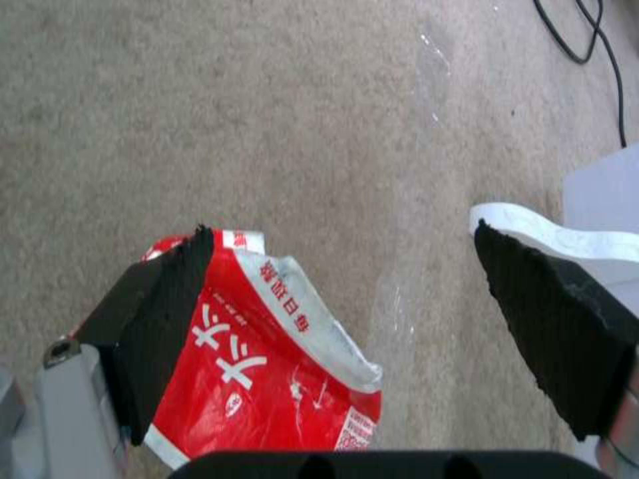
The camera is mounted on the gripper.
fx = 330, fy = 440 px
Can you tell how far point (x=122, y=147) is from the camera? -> It's about 18.9 centimetres away.
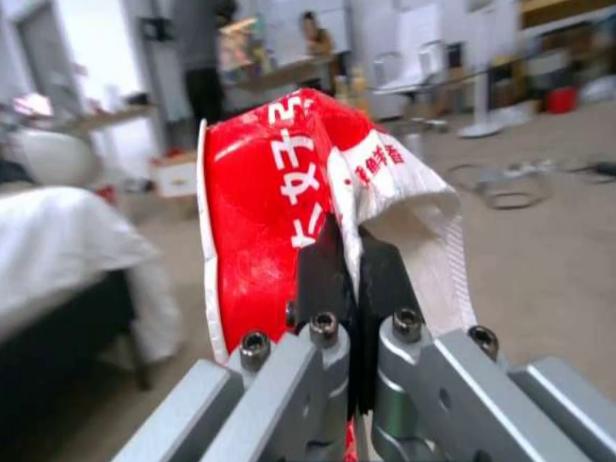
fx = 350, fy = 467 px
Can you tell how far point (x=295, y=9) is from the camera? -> It's about 472.8 centimetres away.
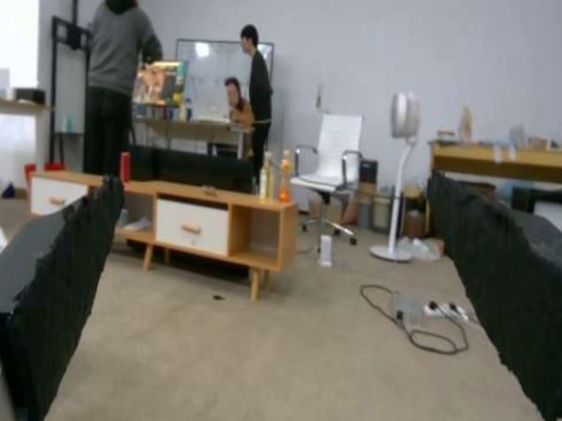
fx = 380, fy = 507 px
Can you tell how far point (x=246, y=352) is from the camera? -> It's about 143.8 centimetres away.
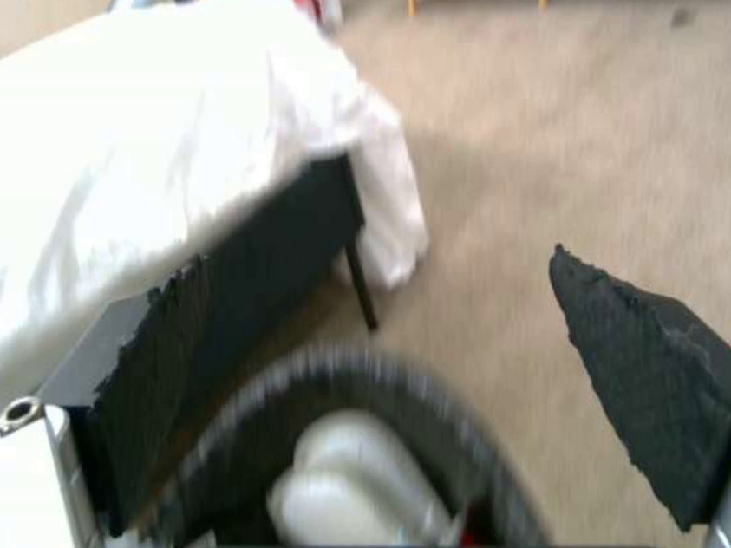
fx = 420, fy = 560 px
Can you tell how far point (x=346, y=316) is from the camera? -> It's about 92.8 centimetres away.
